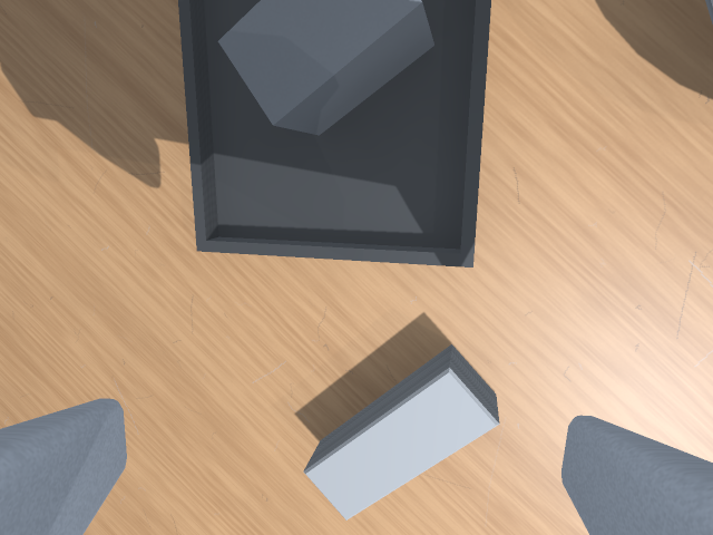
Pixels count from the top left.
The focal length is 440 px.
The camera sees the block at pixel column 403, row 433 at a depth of 15.3 centimetres.
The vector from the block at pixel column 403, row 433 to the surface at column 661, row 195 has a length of 11.3 centimetres.
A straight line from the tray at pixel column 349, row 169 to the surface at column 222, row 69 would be 6.0 centimetres long.
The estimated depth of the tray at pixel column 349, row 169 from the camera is 15.7 centimetres.
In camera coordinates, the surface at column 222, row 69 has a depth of 16.0 centimetres.
